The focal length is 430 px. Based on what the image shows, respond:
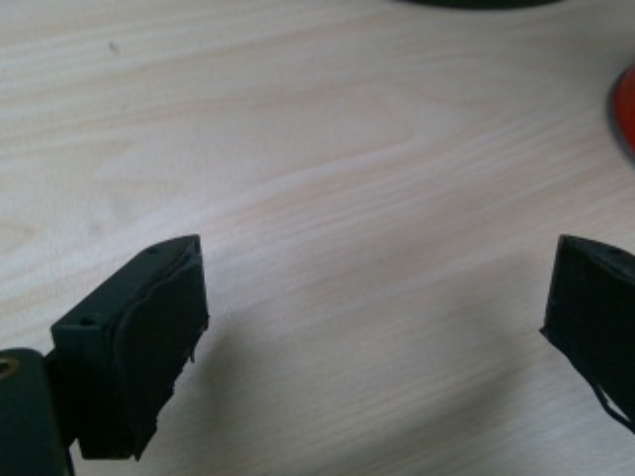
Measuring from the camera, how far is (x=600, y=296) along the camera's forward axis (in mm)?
72

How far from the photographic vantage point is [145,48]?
0.516 ft

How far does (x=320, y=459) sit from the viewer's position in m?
0.10

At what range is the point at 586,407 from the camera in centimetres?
9.9

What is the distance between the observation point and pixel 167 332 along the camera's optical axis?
7.5cm

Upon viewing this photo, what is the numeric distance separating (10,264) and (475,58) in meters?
0.16

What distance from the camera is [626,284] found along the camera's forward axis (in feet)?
0.22

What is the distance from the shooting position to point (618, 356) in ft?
0.23

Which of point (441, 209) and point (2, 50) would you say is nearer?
point (441, 209)

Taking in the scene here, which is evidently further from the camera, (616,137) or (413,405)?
(616,137)

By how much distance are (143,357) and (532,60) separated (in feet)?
0.52

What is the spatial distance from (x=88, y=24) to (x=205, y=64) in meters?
0.05

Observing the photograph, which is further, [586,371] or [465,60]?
[465,60]

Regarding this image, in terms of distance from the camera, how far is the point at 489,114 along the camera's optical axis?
0.14 metres

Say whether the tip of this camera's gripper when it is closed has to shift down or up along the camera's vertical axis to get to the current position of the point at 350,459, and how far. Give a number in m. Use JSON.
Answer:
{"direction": "down", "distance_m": 0.042}

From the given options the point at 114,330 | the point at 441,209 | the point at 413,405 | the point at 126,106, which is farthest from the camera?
the point at 126,106

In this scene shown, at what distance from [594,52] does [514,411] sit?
13.6 cm

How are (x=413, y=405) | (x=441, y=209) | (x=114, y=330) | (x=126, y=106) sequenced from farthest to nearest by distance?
(x=126, y=106) > (x=441, y=209) > (x=413, y=405) > (x=114, y=330)

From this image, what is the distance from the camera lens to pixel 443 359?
105 mm

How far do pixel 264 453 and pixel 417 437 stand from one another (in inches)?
1.37

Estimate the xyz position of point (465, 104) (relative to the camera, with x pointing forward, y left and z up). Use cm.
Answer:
(14.3, -5.0, 4.5)

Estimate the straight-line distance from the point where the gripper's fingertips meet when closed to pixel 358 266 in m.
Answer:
0.006

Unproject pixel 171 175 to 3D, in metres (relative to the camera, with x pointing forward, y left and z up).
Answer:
(0.132, 0.043, 0.019)

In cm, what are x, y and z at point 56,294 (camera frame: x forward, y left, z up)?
(11.5, 6.7, -1.5)

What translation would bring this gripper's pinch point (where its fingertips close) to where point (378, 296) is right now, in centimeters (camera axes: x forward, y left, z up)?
(0.0, 0.0, -0.8)

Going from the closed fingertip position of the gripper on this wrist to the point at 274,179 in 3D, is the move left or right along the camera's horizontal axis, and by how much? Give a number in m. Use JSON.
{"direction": "left", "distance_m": 0.029}

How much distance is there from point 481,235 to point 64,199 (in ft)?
0.40
